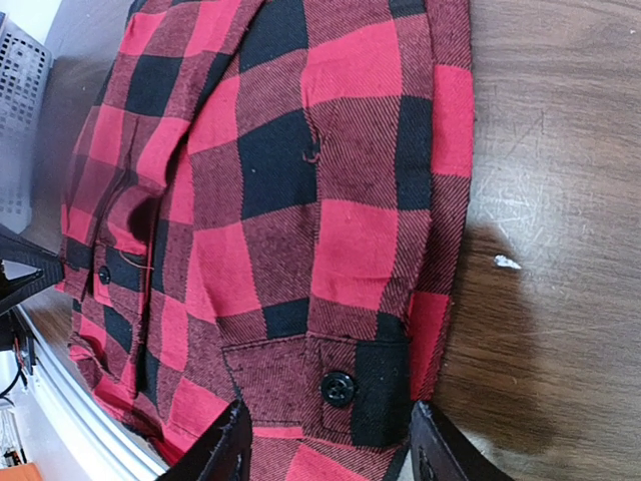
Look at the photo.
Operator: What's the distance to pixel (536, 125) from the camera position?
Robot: I'd estimate 9.6 cm.
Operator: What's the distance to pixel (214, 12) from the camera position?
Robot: I'd estimate 14.8 cm.
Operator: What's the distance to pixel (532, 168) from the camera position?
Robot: I'd estimate 9.7 cm.
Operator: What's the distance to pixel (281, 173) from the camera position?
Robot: I'd estimate 12.6 cm.
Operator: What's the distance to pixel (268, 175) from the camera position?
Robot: I'd estimate 12.9 cm.
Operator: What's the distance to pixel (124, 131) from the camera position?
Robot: I'd estimate 18.6 cm.
